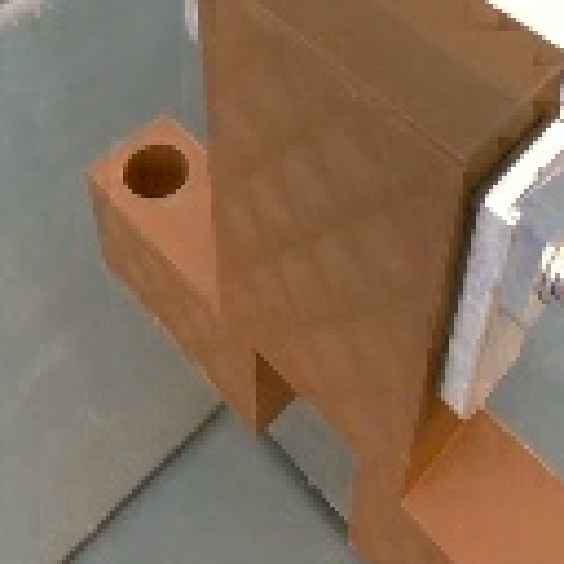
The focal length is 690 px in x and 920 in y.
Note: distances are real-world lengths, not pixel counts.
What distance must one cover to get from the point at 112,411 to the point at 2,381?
6.3 centimetres

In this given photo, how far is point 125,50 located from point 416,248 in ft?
1.134

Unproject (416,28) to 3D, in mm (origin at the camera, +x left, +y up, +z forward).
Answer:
(-23, 32, 120)

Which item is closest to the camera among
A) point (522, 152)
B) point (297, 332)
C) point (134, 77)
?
point (522, 152)

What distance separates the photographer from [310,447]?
0.419 m

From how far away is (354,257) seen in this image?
0.422ft

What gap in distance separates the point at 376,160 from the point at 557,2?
0.394 metres

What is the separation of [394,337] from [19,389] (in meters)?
0.308

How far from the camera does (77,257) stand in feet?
1.332

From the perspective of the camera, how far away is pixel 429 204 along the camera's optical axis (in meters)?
0.109

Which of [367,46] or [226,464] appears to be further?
[226,464]

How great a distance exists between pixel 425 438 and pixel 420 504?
0.046ft

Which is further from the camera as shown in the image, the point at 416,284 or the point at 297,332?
the point at 297,332

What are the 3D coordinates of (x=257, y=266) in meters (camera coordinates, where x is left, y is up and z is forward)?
(0.005, 0.002, 0.157)

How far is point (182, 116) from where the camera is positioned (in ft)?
1.452

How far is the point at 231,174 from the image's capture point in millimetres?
150

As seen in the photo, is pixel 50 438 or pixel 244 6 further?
pixel 50 438

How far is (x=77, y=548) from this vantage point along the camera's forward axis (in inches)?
15.79

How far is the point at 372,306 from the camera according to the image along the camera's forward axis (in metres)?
0.130

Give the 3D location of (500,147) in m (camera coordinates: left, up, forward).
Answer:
(-0.034, 0.015, 0.108)

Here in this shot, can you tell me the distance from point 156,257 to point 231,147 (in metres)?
0.060

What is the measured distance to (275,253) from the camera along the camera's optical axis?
149 mm

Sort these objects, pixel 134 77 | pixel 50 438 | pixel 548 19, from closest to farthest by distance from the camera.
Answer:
pixel 50 438 → pixel 134 77 → pixel 548 19
